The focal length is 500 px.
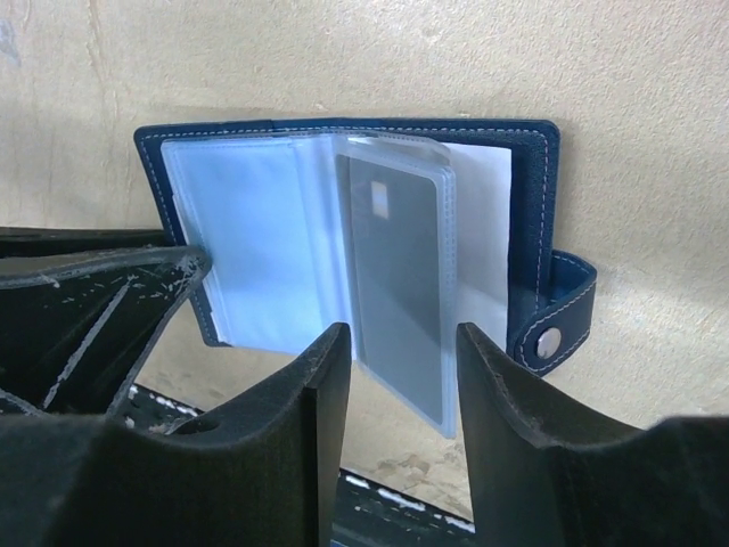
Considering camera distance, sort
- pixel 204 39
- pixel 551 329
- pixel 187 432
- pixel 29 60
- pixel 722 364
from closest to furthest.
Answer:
pixel 187 432 < pixel 551 329 < pixel 722 364 < pixel 204 39 < pixel 29 60

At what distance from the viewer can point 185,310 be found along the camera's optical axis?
0.256 meters

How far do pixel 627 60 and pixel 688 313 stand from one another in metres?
0.085

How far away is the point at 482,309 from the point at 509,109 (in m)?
0.064

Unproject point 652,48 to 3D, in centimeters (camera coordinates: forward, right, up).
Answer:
(13.0, 7.9, 6.2)

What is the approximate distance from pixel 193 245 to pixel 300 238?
0.047 m

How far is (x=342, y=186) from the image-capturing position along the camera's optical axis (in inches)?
6.81

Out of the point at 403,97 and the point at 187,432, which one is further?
the point at 403,97

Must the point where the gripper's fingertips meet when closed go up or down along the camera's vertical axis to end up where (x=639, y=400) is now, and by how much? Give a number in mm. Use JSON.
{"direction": "down", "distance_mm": 30}

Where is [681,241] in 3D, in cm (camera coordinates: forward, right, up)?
(14.8, 10.0, 1.0)

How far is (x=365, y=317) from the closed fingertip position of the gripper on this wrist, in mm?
42

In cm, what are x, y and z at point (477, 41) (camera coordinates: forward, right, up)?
(14.8, 3.4, 7.0)

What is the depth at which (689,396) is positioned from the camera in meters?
0.169

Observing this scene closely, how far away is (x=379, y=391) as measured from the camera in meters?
0.228

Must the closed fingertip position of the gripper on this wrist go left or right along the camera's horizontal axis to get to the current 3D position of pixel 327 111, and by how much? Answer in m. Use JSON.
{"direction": "left", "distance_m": 0.024}

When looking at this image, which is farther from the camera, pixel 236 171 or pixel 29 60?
pixel 29 60

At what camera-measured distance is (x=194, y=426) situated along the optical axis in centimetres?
7.6

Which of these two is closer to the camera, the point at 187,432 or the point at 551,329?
the point at 187,432

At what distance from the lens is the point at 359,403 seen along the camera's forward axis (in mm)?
237

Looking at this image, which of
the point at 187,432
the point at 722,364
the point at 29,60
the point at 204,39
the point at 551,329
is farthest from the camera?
the point at 29,60

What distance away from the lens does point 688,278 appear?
0.152 m

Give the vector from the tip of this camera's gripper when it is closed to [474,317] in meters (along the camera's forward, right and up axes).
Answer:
(0.016, 0.026, 0.003)

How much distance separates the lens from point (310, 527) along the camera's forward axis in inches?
3.46

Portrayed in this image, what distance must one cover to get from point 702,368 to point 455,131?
120mm

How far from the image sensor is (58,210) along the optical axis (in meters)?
0.259

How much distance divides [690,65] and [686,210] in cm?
4.2

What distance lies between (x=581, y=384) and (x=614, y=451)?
159mm
